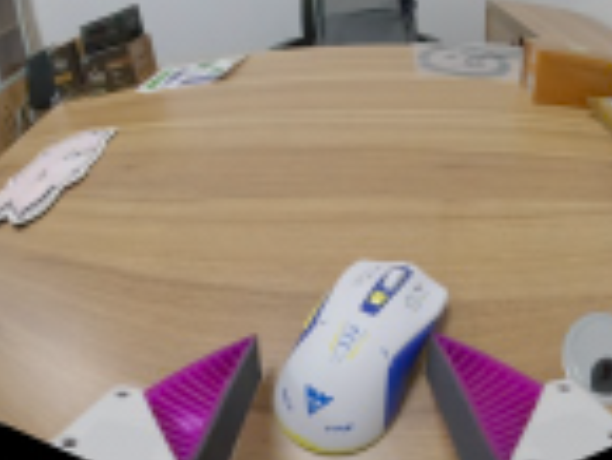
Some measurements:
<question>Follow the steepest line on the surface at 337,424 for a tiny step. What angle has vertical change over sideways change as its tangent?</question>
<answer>~47°.</answer>
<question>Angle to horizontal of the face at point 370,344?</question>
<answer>~22°.</answer>
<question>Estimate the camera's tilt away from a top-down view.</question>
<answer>~47°.</answer>
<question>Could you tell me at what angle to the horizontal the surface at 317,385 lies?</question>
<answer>~35°.</answer>
